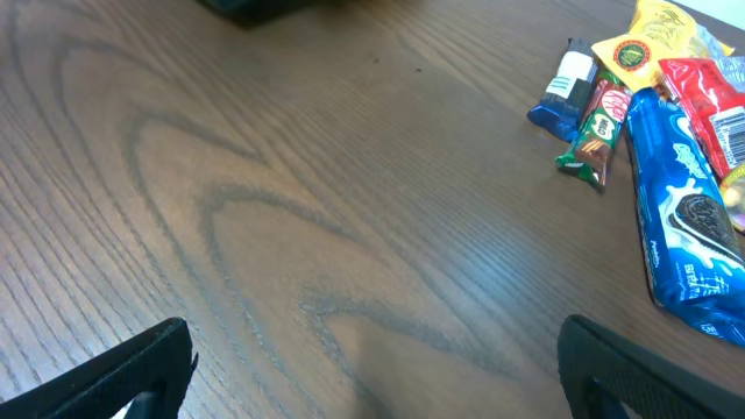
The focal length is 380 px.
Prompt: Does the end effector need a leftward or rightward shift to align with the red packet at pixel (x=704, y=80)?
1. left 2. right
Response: 2

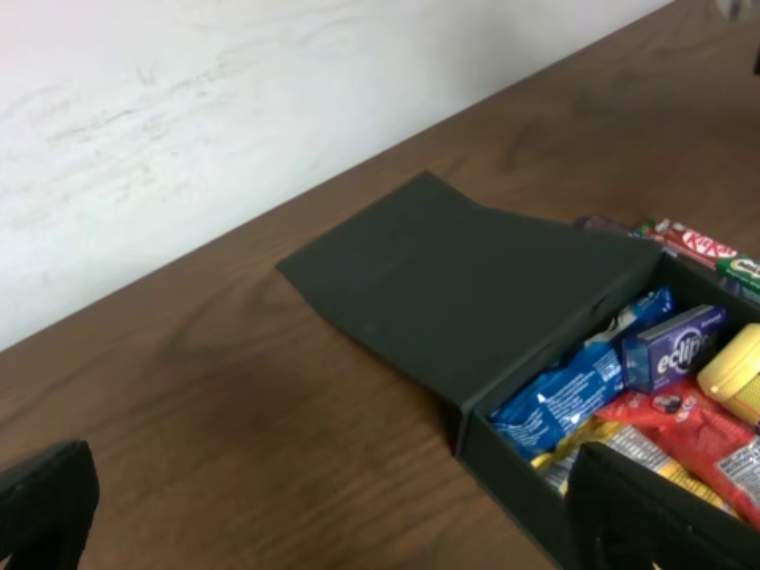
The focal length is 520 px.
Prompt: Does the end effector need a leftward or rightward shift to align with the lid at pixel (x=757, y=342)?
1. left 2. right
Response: 2

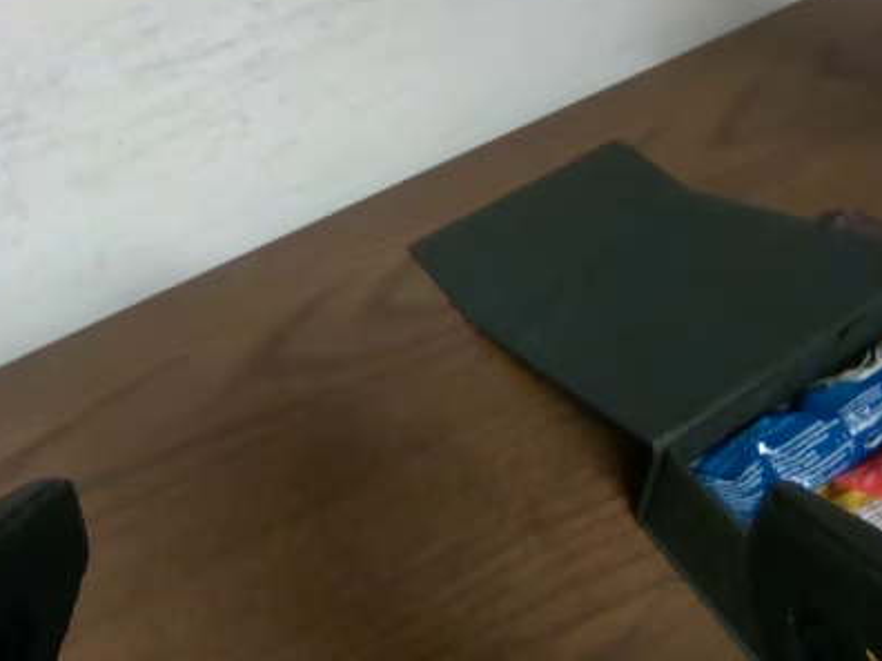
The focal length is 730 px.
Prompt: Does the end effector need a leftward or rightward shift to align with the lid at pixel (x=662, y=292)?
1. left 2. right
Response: 2

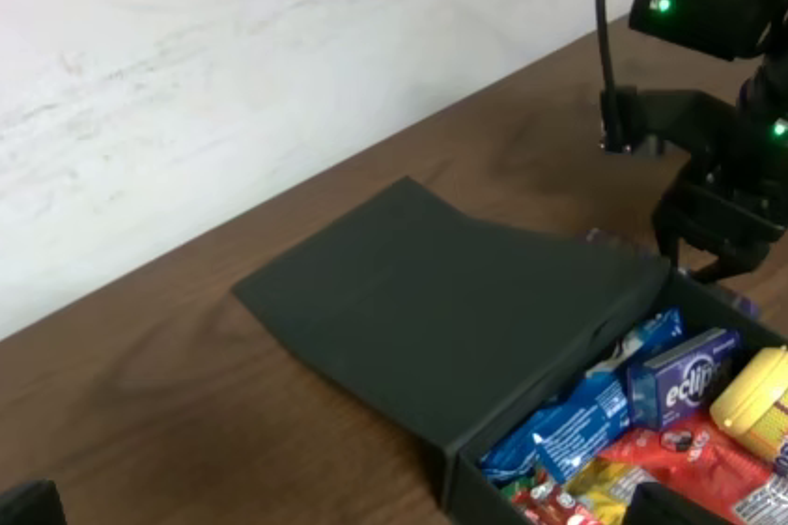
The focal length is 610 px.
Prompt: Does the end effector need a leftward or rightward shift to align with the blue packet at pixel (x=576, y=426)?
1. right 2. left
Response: 1

